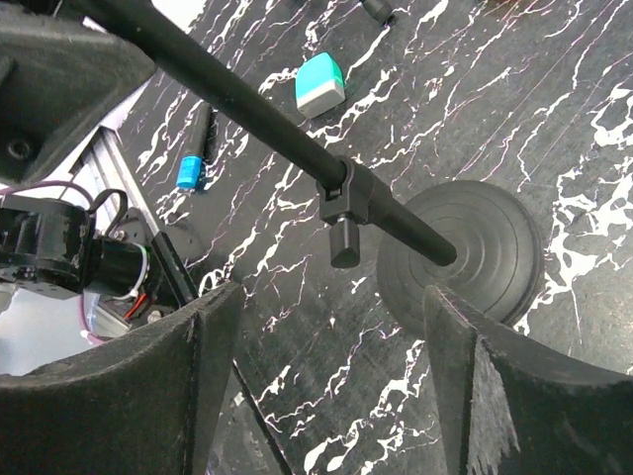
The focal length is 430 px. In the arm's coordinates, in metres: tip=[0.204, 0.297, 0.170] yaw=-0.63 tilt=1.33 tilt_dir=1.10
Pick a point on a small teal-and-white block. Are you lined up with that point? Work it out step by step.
Small teal-and-white block: pixel (318, 83)
Going straight down, the gripper lands at: (473, 349)
Offset right in the image: about -0.102 m
Offset up in the image: about 0.243 m
Image right, in the arm's axes = (cos(yaw), sin(yaw)) = (cos(-0.63), sin(-0.63)) = (0.808, -0.589)
Image up, in the arm's axes = (-sin(yaw), cos(yaw)) = (0.589, 0.808)
Move = offset right * image right + offset up * image up = -0.102 * (0.808, -0.589) + 0.243 * (0.589, 0.808) = (0.061, 0.256) m
New position = tip + move = (0.204, 0.297) + (0.061, 0.256) = (0.265, 0.553) m
Distance to move = sqrt(0.061^2 + 0.256^2) = 0.263 m
Lined up (within 0.02 m)? 0.263 >= 0.02, so no
